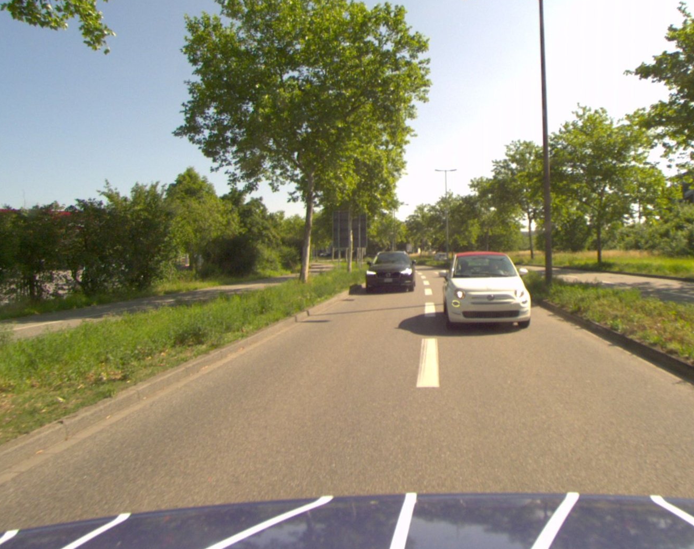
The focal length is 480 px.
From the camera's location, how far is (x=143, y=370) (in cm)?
688

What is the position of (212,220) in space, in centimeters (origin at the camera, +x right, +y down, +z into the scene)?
(-714, -300, 2760)

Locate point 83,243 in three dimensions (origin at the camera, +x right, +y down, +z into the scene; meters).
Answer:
(-9.65, -1.21, 19.50)

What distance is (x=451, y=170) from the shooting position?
4875 centimetres

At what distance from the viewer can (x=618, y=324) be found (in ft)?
26.5

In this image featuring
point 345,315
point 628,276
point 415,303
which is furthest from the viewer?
point 628,276

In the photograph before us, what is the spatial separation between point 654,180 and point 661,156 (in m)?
7.64

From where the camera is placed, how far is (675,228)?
49.0 meters

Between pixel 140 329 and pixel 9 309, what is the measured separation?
7403 millimetres

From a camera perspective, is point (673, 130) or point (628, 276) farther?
point (628, 276)

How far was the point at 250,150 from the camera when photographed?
1923 centimetres

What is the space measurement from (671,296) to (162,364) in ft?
48.3

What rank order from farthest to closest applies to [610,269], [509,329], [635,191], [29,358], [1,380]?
[635,191] > [610,269] > [509,329] > [29,358] > [1,380]

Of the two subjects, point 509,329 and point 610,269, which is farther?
point 610,269

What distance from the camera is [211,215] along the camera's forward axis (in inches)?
1120

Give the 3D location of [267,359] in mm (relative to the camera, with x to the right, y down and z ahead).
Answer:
(-1188, 1331, 7909)

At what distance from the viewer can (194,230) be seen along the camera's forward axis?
90.0 feet

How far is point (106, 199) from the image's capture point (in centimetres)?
2292

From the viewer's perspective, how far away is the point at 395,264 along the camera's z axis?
21.7m

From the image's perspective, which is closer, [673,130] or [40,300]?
[40,300]

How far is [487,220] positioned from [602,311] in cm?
5714

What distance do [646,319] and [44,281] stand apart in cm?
1705

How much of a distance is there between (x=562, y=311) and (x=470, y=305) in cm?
250
